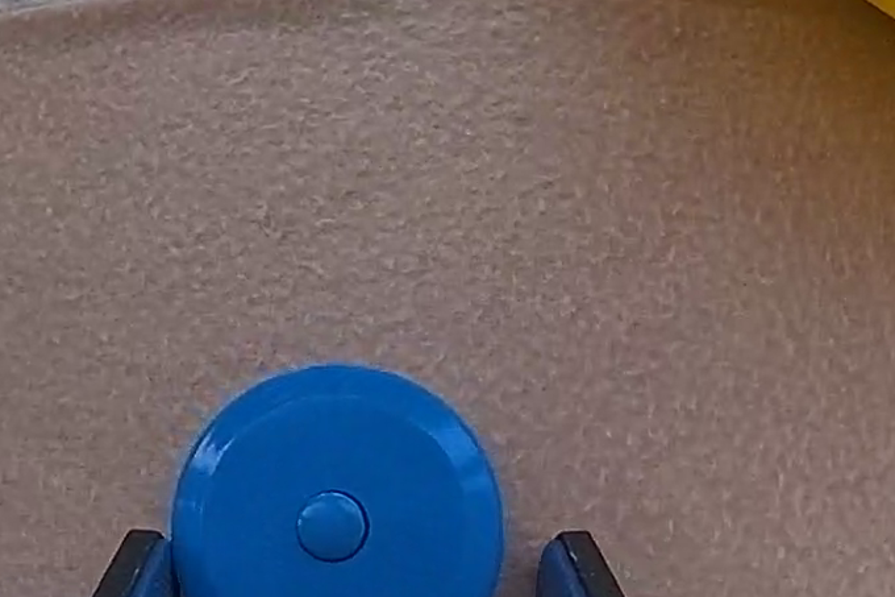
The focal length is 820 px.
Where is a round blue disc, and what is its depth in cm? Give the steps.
Position in the image: (340, 519)
Edges: (171, 530), (502, 530)
Size in the image = 502 - 171 = 331 px
Actual size: about 4.9 cm
Depth = focal length * actual size / size in the image = 820 * 4.9 / 331 = 12.1 cm
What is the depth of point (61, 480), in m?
0.133
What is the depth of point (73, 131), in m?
0.156
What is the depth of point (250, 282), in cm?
14.2
